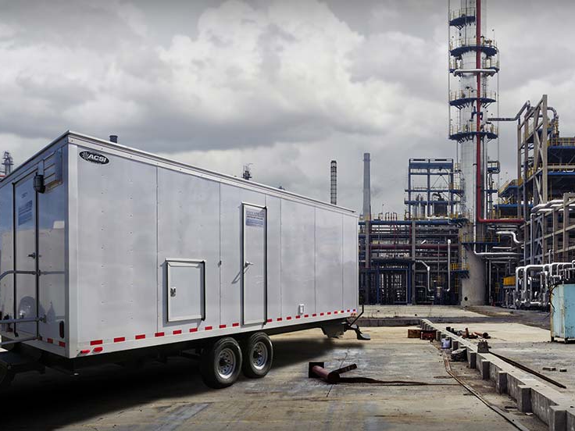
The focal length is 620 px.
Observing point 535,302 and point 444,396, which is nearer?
point 444,396

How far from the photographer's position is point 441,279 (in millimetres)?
61332

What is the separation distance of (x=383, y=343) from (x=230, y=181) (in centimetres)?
943

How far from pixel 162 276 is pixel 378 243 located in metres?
54.5

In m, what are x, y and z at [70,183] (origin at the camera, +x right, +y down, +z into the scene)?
(-2.90, -0.44, 8.50)

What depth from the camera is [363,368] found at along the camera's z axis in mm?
13300

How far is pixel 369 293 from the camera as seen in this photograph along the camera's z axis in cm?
6174

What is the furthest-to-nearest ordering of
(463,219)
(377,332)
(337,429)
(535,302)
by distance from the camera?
(463,219), (535,302), (377,332), (337,429)

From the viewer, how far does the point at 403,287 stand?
65.2 metres

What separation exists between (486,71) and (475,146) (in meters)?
7.01

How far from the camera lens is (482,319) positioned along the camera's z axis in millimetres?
31080

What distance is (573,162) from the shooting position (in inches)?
2273

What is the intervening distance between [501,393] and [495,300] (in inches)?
2083

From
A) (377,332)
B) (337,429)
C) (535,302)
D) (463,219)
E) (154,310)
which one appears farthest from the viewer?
(463,219)

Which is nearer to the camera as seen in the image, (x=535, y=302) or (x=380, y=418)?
(x=380, y=418)

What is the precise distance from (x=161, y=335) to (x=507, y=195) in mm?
62494

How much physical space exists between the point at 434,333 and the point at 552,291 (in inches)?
161

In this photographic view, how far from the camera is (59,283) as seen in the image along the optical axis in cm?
861

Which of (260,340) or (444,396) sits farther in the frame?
(260,340)

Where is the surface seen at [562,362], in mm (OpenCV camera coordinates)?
(5870, 3151, 12896)

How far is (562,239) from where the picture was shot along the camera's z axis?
5058 centimetres

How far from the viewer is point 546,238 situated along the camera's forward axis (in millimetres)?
50443

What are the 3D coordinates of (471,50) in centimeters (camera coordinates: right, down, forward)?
(1734, -1558, 5734)
